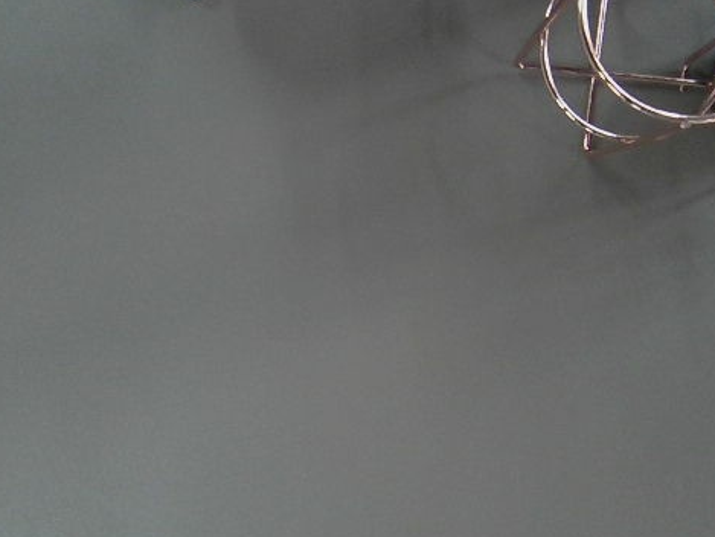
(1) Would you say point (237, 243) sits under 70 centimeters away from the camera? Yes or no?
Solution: Yes.
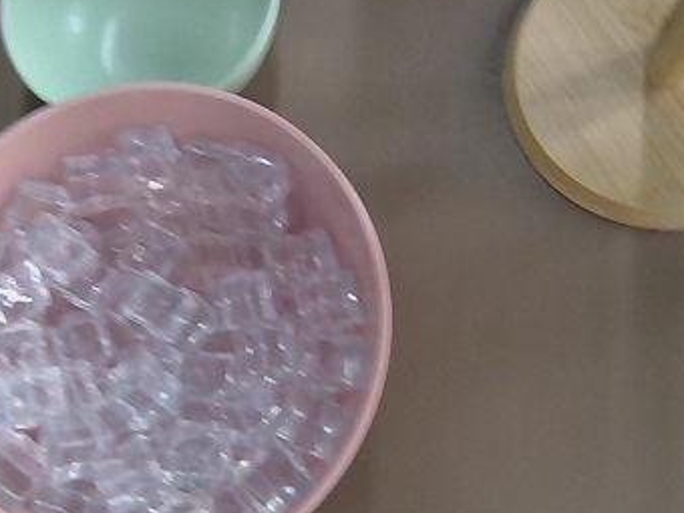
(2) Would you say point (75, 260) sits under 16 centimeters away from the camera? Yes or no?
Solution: No.
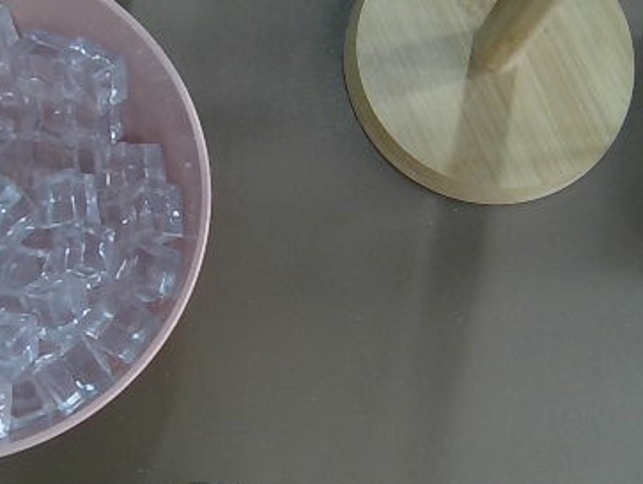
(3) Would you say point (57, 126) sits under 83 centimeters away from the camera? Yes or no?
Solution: Yes.
